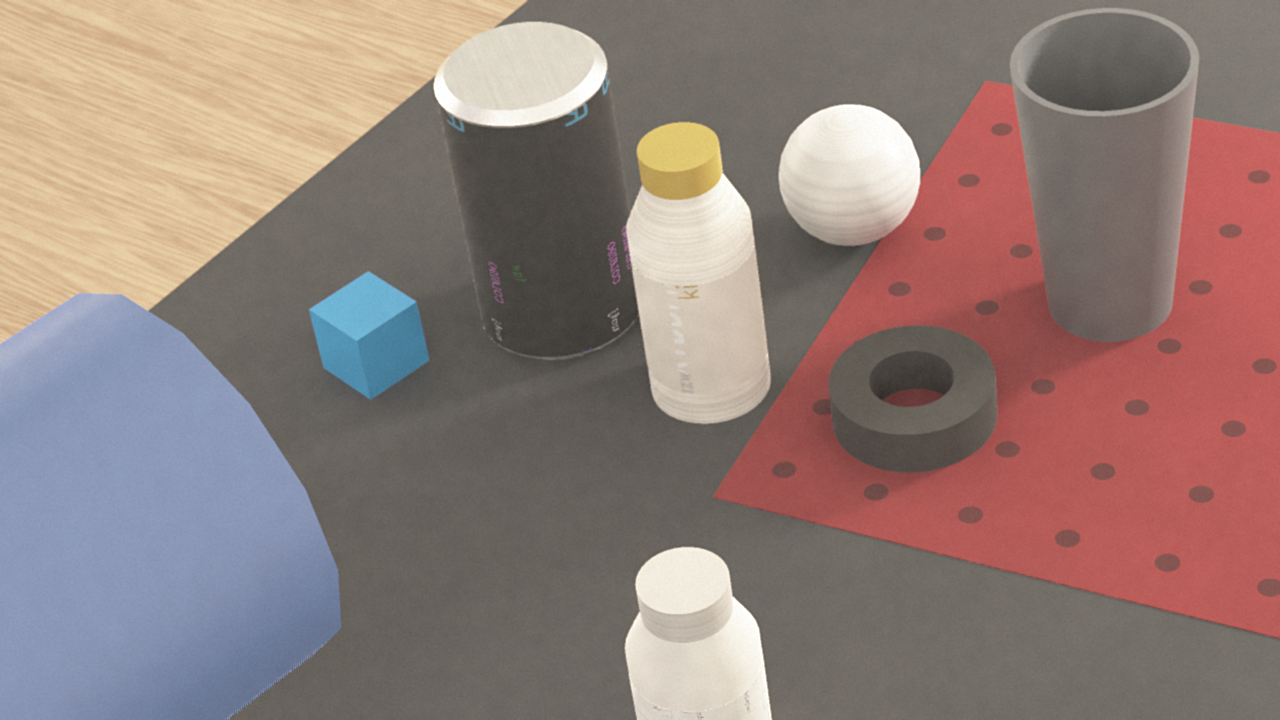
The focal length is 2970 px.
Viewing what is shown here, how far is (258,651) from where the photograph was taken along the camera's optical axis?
58.8 cm

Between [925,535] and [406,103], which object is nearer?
[925,535]

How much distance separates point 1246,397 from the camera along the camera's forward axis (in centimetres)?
111.3

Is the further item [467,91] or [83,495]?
[467,91]

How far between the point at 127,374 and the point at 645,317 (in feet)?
1.813

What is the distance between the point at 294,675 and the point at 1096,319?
1.095 feet

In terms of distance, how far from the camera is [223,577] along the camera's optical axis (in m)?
0.574

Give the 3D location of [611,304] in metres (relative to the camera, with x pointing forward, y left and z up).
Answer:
(1.167, 0.011, 0.022)

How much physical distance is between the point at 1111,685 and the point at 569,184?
28.1 centimetres

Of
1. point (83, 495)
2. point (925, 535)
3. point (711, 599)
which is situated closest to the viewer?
point (83, 495)

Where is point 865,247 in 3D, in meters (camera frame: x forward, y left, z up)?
(1.210, -0.092, 0.046)

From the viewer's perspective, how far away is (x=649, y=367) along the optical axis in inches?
44.97

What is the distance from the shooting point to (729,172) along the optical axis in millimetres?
1260

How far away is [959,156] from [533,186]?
21.8 centimetres

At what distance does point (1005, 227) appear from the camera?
1.208 metres

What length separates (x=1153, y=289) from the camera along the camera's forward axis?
1132mm

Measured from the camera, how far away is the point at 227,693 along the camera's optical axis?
58.9cm

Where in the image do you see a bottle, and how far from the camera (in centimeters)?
(694, 643), 94.2 centimeters
